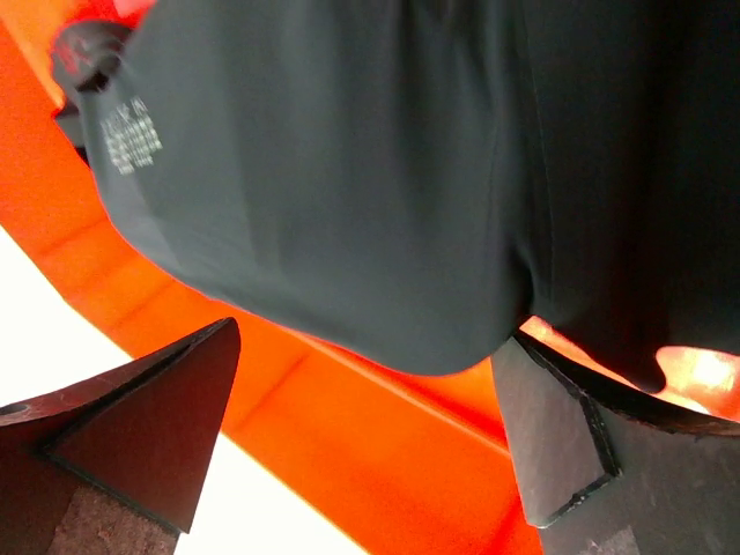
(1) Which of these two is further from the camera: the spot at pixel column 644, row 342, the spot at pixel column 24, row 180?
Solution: The spot at pixel column 24, row 180.
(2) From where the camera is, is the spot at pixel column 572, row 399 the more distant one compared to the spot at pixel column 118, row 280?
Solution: No.
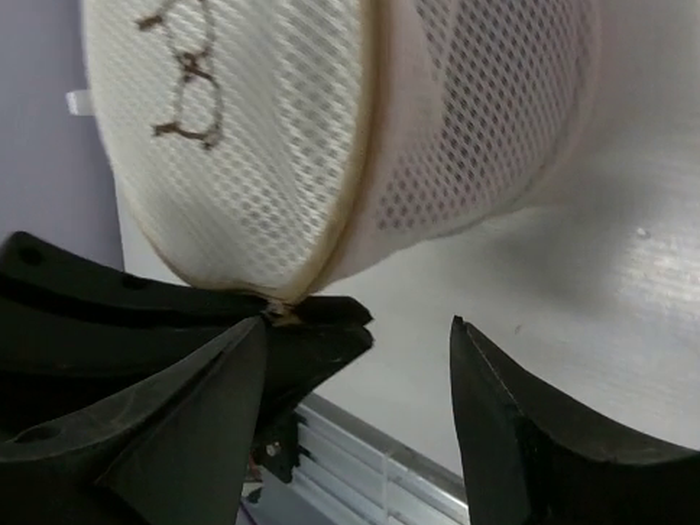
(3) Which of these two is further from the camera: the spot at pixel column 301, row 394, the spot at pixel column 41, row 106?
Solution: The spot at pixel column 41, row 106.
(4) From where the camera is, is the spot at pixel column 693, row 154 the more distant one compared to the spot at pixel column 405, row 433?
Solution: No.
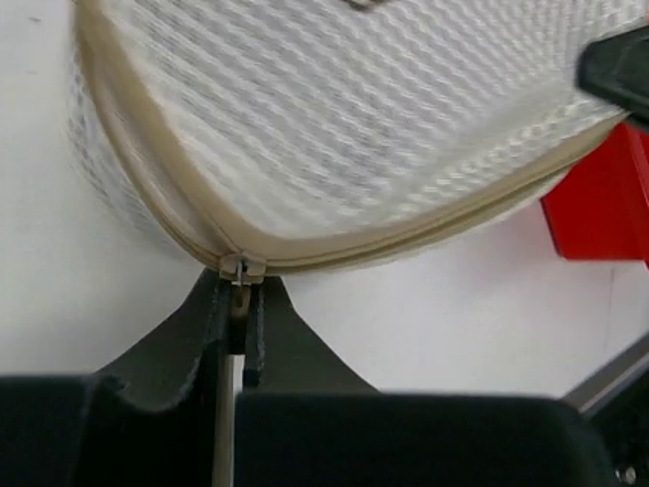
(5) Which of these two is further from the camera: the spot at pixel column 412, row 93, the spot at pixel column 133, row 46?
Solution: The spot at pixel column 412, row 93.
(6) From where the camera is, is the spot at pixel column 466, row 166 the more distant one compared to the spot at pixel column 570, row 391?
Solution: No.
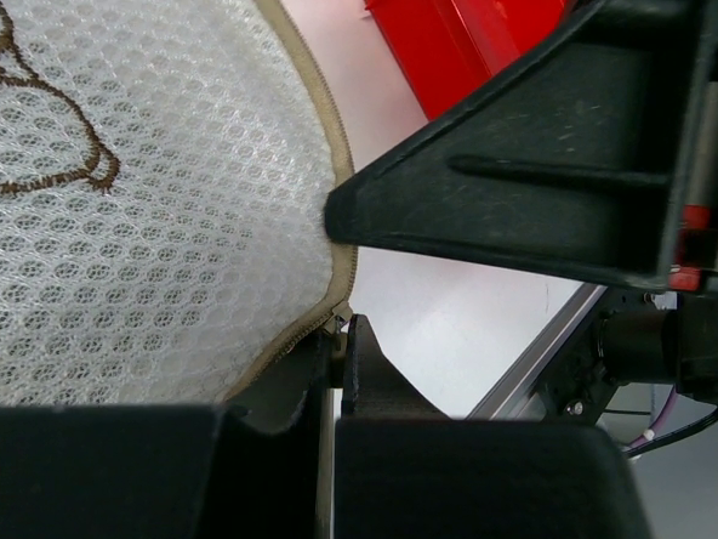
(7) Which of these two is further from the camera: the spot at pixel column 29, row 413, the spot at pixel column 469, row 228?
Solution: The spot at pixel column 469, row 228.
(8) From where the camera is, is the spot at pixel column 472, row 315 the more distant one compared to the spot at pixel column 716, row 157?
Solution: Yes.
